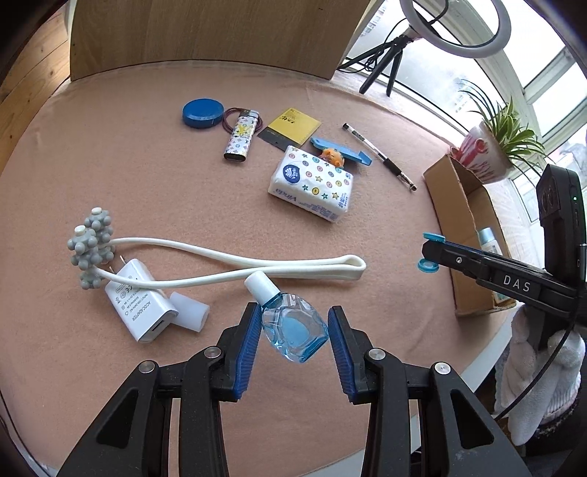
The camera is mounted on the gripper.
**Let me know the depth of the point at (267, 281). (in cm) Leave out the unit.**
12.4

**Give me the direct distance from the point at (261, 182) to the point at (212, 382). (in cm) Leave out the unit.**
18.7

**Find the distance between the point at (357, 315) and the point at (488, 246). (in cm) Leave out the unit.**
32.8

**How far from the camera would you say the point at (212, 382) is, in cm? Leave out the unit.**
6.2

